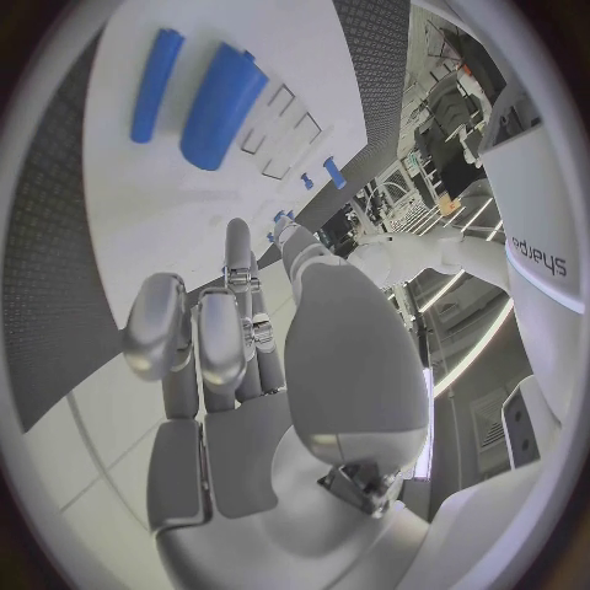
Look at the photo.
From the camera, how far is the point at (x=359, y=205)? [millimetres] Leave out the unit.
808
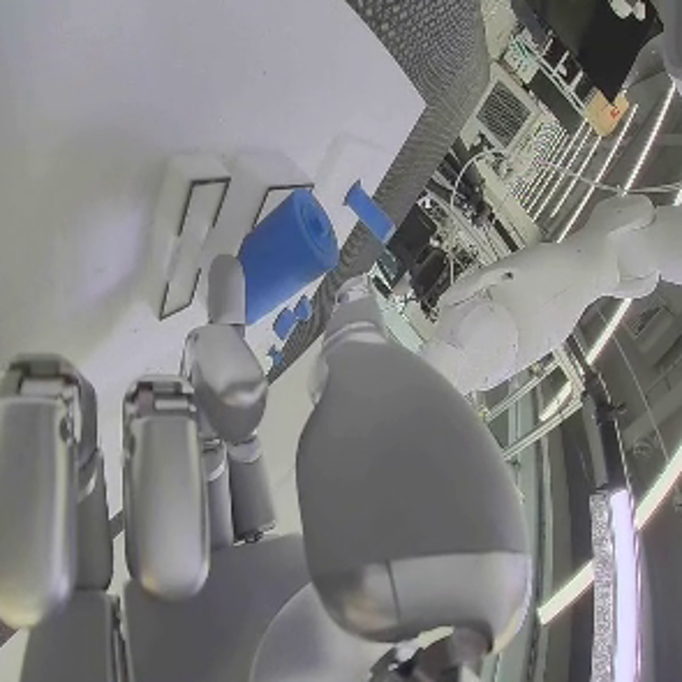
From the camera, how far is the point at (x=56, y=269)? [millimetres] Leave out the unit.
74
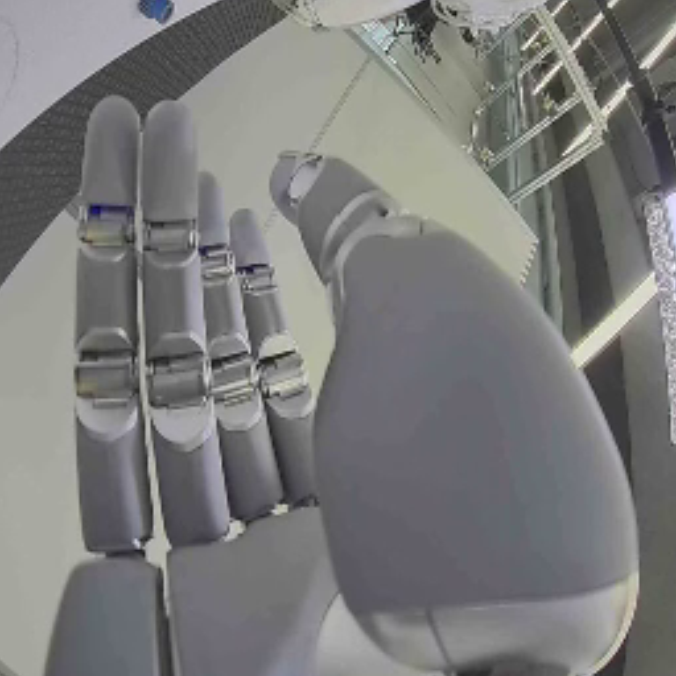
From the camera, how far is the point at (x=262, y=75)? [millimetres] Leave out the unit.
908
